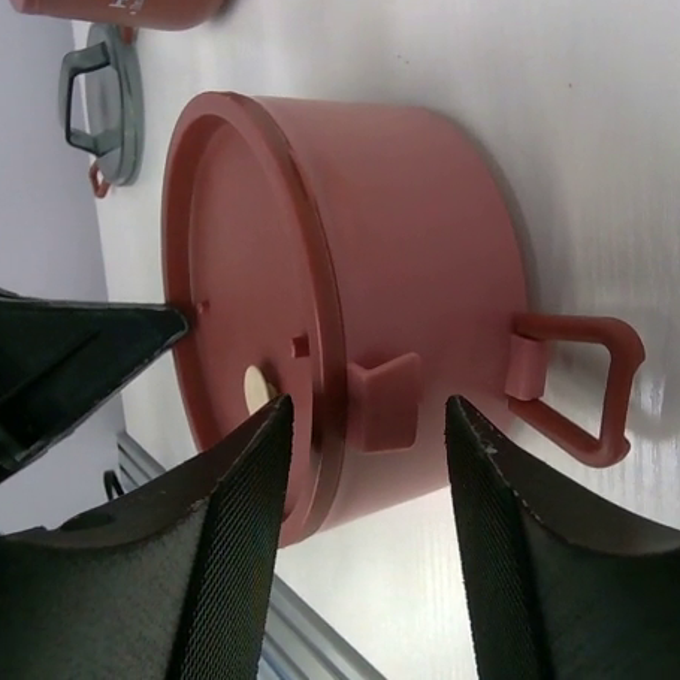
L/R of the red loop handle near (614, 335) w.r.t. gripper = right
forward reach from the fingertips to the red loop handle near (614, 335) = 10 mm
